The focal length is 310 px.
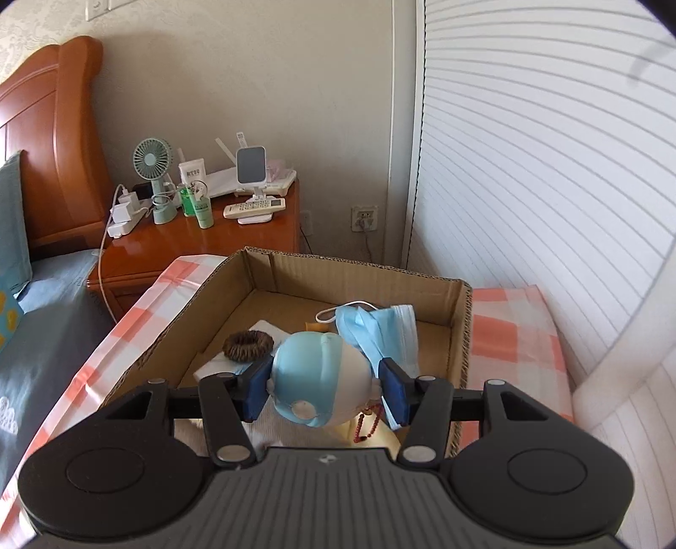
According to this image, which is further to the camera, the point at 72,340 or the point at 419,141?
the point at 419,141

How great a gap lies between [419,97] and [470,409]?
0.84 m

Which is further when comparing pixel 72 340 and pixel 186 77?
pixel 186 77

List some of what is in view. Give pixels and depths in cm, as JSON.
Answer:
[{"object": "blue face mask", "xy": [380, 327], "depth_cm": 23.4}]

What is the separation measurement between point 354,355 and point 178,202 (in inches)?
30.20

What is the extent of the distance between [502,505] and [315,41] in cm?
89.7

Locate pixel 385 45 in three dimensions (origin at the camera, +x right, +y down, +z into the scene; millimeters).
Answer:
(152, -644, 639)

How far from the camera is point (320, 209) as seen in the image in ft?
3.17

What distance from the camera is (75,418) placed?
0.25 metres

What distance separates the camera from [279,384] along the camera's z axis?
11.6 cm

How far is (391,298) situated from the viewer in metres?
0.33

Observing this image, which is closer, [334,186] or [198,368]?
[198,368]

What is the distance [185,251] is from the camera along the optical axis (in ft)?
1.94

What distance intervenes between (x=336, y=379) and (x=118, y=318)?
693 millimetres

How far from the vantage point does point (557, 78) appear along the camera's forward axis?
0.24 m

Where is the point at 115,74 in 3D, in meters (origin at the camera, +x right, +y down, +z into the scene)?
(-0.596, -0.604, 0.574)

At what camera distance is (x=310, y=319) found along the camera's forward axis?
1.135 feet

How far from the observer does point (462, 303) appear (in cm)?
27.7
